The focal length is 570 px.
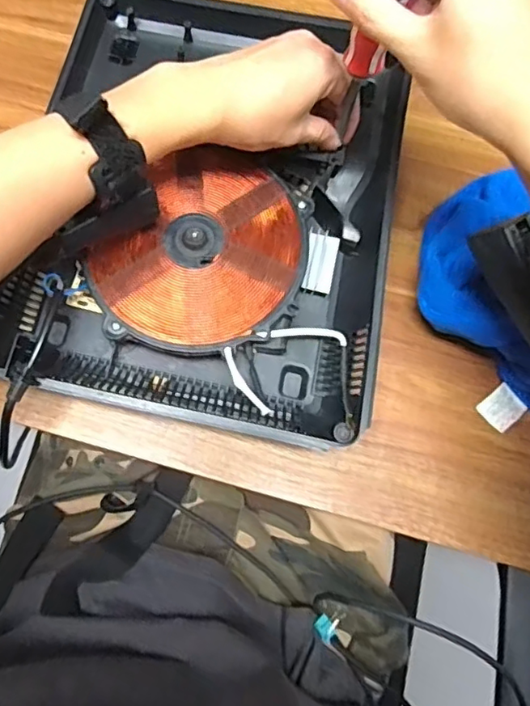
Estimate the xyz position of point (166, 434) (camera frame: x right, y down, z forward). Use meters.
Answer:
(-0.073, 0.059, 0.423)

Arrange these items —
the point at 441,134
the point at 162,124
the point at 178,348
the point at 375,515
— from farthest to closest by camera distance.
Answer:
the point at 441,134 → the point at 375,515 → the point at 178,348 → the point at 162,124

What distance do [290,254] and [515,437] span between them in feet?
0.697

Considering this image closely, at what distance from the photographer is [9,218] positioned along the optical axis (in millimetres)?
269

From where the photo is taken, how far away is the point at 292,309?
0.401 metres

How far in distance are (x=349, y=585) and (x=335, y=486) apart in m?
0.161

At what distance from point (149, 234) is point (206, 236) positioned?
0.041m

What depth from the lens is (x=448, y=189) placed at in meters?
0.484

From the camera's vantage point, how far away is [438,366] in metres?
0.453

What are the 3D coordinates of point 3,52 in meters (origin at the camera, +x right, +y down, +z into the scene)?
(-0.241, -0.278, 0.482)

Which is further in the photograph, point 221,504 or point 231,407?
point 221,504

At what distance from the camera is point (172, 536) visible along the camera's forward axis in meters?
0.528

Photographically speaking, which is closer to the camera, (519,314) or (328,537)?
(519,314)

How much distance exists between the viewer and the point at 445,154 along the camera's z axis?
1.644ft

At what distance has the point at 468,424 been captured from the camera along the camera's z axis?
447 mm

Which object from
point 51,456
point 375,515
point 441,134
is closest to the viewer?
point 375,515

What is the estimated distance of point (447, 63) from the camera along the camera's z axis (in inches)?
10.79

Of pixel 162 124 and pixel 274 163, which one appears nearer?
pixel 162 124

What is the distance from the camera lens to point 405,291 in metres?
0.464

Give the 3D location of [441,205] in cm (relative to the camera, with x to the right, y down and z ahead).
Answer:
(14.2, -12.1, 47.4)

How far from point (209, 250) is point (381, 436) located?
18.4 centimetres

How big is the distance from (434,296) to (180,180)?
0.663ft
